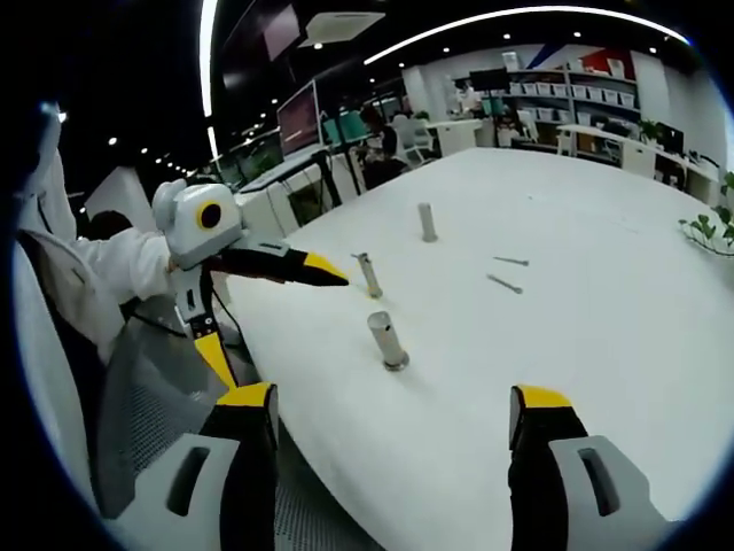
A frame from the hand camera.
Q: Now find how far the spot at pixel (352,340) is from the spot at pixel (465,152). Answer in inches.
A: 41 in
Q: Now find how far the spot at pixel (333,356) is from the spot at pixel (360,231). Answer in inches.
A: 12 in
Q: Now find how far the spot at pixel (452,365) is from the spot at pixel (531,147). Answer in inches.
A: 189 in
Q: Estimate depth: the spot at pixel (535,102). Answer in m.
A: 3.18 m
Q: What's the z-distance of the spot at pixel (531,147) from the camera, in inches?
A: 132 in
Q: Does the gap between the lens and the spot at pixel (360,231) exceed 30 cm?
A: yes
